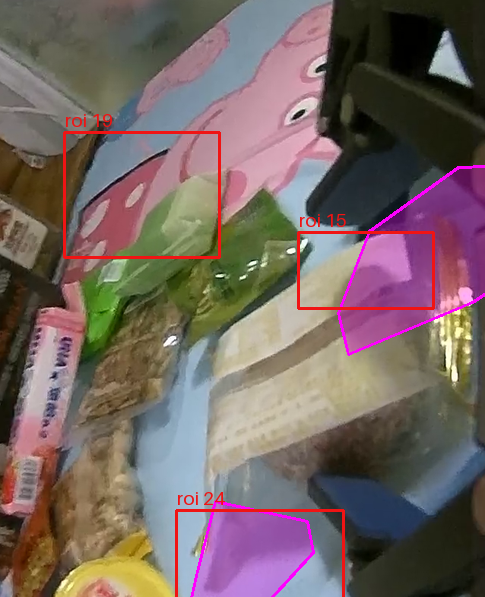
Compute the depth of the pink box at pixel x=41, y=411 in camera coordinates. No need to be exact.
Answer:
0.29 m
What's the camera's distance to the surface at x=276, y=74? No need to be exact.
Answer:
0.37 m
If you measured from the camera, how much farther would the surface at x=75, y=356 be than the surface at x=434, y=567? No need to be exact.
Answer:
0.23 m
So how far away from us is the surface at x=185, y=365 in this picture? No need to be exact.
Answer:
0.26 m
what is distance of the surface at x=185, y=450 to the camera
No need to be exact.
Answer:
0.23 m
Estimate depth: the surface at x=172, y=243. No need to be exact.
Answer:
0.28 m
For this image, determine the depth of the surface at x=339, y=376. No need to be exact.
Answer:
0.14 m
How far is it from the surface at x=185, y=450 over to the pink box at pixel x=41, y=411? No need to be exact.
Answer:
0.10 m
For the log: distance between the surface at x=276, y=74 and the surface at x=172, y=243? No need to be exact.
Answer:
0.17 m
